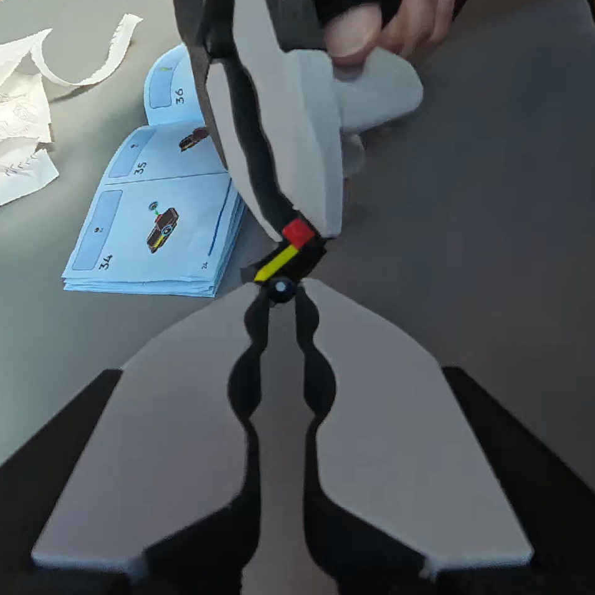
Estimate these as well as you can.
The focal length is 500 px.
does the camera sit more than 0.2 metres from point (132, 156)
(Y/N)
Y

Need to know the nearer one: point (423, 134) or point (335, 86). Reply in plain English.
That would be point (335, 86).

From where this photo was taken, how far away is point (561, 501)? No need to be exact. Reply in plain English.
It's about 0.07 metres away.

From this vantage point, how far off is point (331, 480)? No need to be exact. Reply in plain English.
I'd estimate 0.07 metres.

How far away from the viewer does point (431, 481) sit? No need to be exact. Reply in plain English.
Close to 0.07 metres.

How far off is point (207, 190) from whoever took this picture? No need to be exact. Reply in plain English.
0.28 metres or so.

